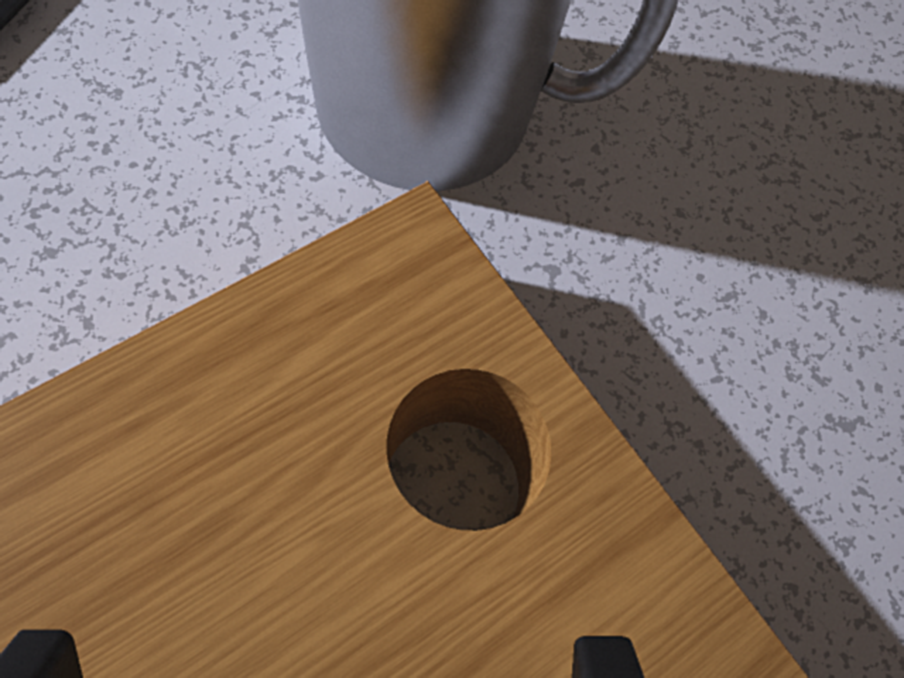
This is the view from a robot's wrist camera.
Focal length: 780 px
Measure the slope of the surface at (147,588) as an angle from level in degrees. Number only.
0
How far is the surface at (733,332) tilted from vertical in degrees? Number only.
90
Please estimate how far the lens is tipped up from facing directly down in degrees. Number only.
23
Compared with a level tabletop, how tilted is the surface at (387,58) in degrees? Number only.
89
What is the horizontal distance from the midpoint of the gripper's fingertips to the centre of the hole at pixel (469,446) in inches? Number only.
2
